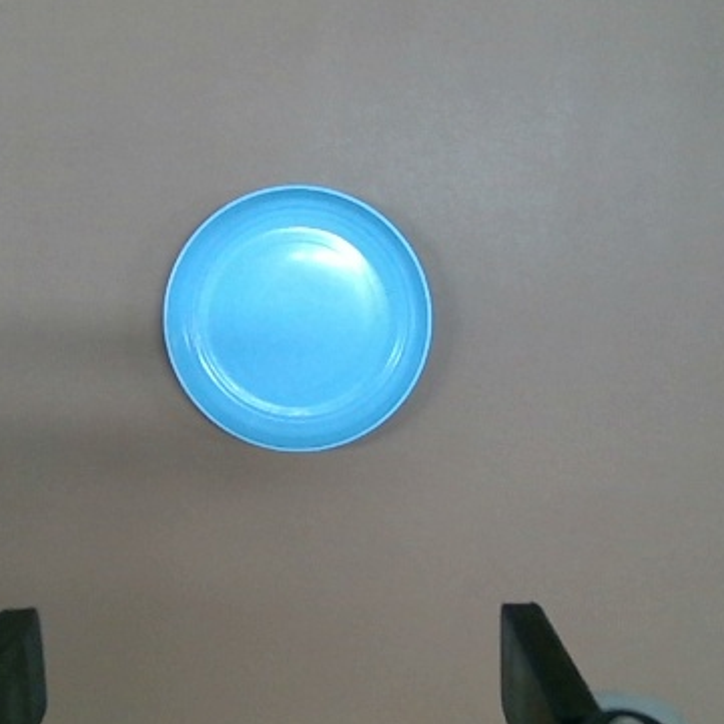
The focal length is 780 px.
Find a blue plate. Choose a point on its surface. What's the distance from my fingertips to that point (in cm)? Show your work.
Where the fingertips would meet: at (274, 616), depth ≈ 16.4 cm
Blue plate: at (295, 317), depth ≈ 58.9 cm
Forward = object depth - fingertip depth = 58.9 - 16.4 = 42.5 cm
Right of the fingertips ≈ -1.2 cm
Down from the fingertips ≈ -7.2 cm
Total distance = sqrt(forward^2 + right^2 + down^2) = sqrt(42.5^2 + (-1.2)^2 + (-7.2)^2) = 43.1 cm
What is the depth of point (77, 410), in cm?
60.4
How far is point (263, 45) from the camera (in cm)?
56.8
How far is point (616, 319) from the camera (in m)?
0.592
